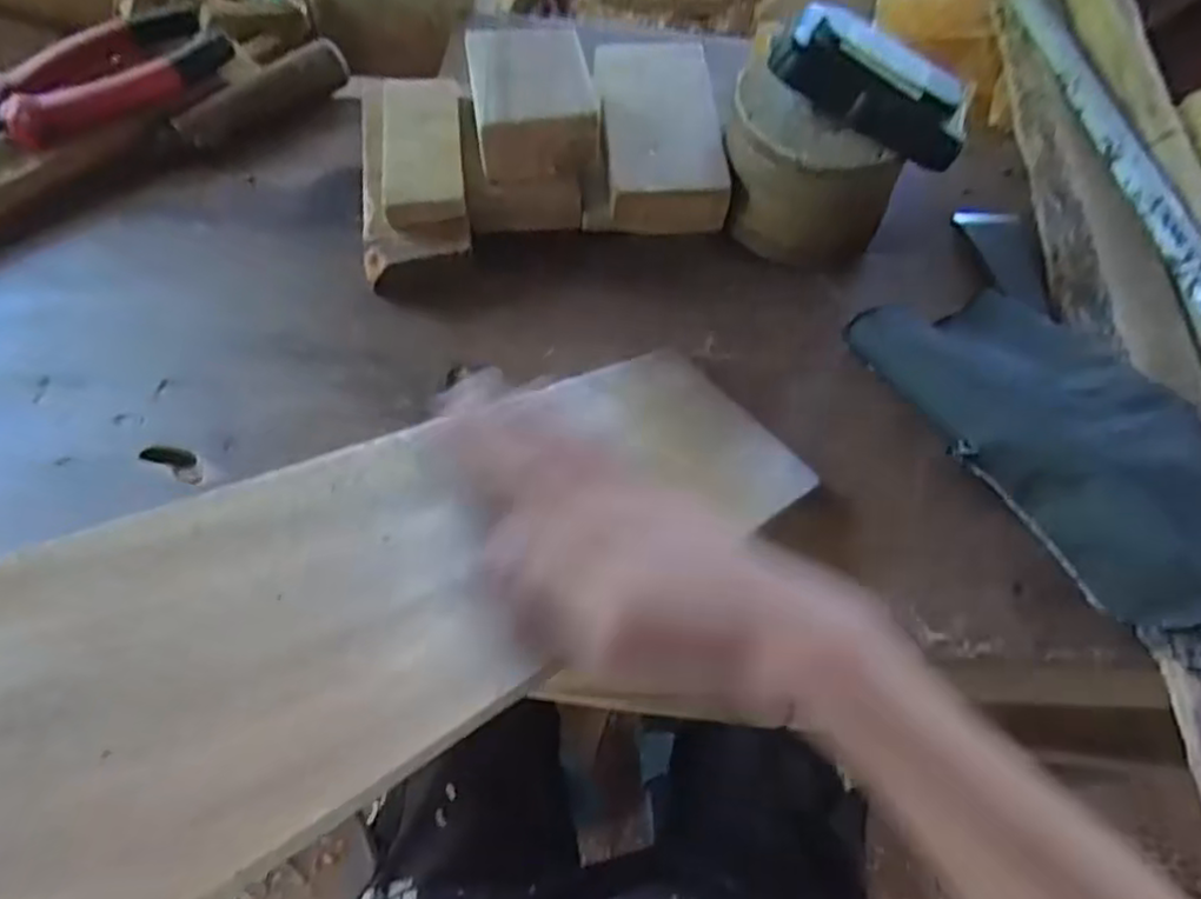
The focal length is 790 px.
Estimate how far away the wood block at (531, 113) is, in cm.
43.1
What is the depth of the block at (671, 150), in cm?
46.9
